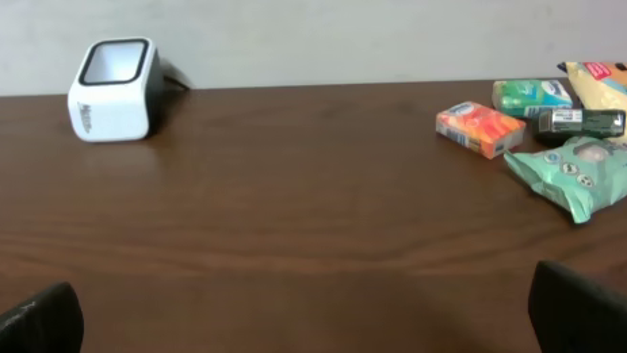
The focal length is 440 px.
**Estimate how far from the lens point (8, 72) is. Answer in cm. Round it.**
60 centimeters

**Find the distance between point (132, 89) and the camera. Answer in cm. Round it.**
47 centimeters

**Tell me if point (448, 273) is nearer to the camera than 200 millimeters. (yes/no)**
no

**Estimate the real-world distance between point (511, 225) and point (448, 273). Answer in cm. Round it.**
8 centimeters

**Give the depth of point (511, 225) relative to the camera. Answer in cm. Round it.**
37 centimeters

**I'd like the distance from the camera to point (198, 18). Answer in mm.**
556 millimeters

